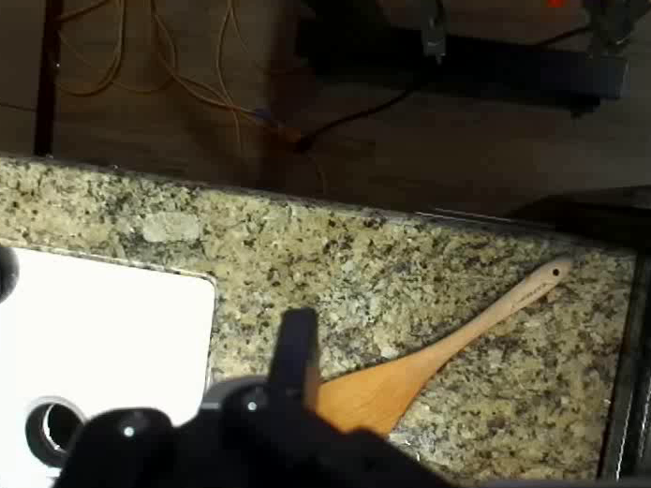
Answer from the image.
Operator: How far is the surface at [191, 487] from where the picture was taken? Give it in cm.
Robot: Around 11.1 cm.
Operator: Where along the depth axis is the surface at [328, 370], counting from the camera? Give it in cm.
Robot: Maybe 67.5 cm.
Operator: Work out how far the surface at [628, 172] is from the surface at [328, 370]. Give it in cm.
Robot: Straight line: 99.3 cm.
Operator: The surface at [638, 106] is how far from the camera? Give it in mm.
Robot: That's 1370 mm.
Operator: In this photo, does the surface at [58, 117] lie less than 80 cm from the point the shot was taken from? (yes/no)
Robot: No.
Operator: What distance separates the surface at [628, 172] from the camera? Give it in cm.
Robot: Approximately 139.3 cm.
